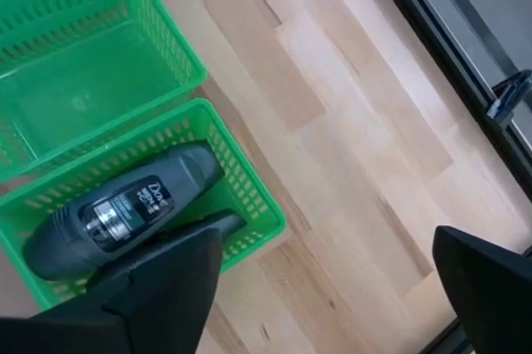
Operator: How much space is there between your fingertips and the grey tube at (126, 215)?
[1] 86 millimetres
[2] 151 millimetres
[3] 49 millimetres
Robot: 2
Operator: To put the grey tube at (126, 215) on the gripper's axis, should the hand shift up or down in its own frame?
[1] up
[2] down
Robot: 2
